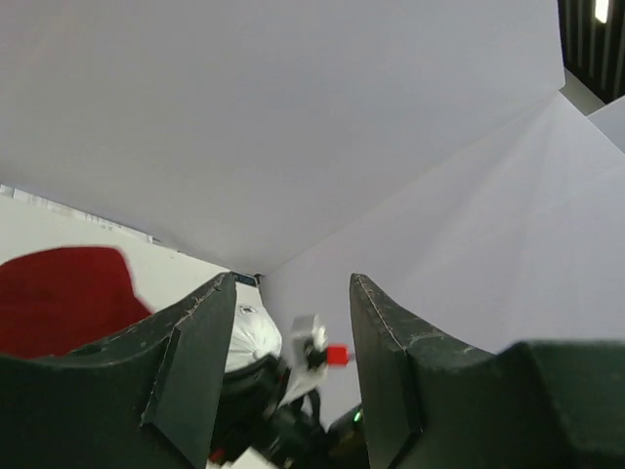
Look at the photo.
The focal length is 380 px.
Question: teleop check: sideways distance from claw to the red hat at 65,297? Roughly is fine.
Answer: Left by 0.21 m.

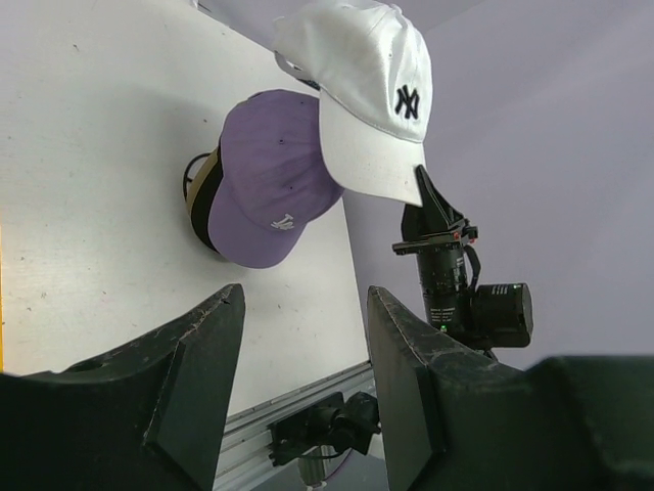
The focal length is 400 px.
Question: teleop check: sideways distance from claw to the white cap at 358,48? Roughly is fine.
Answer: Right by 0.04 m.

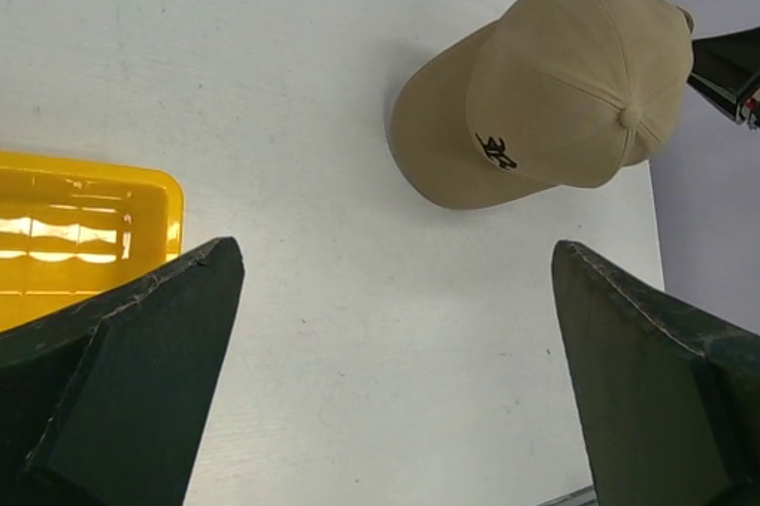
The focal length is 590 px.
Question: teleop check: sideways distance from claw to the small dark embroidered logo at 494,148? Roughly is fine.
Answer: Right by 0.07 m.

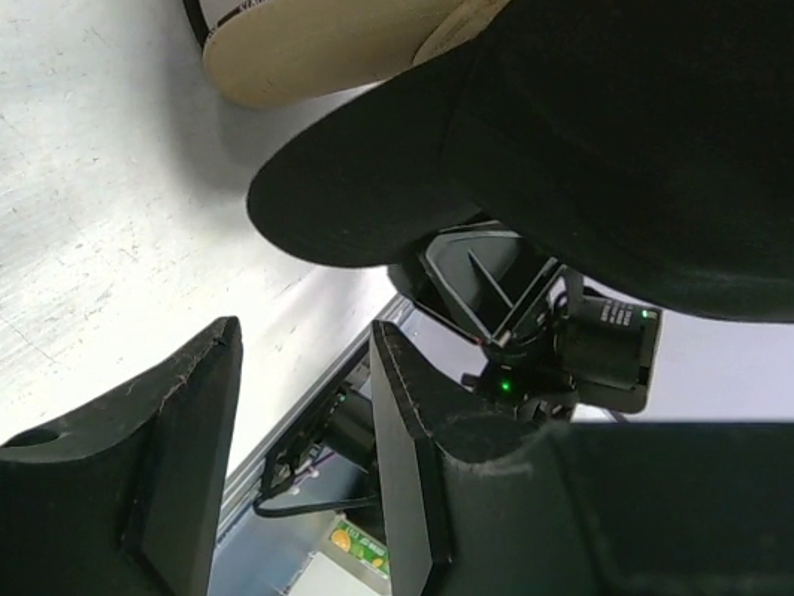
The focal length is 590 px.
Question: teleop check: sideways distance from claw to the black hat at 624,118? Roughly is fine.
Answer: Right by 0.07 m.

